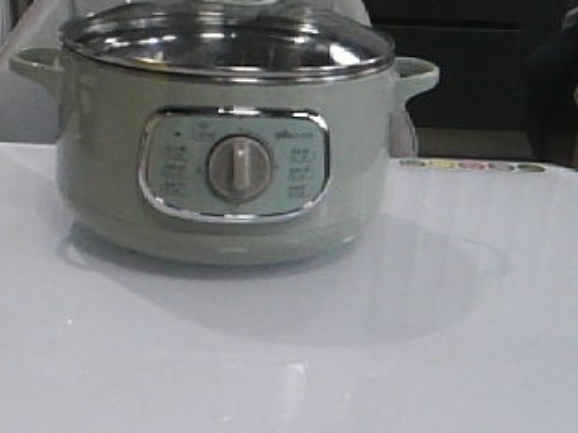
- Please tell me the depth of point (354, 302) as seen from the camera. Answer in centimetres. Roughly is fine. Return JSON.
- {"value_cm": 60}
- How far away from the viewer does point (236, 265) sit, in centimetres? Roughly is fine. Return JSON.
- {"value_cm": 61}
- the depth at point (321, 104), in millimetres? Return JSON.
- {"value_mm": 582}
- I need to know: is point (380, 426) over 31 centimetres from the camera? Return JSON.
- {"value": true}
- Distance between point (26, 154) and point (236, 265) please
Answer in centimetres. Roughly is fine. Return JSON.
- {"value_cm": 32}
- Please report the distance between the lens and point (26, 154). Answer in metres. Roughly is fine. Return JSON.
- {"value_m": 0.84}
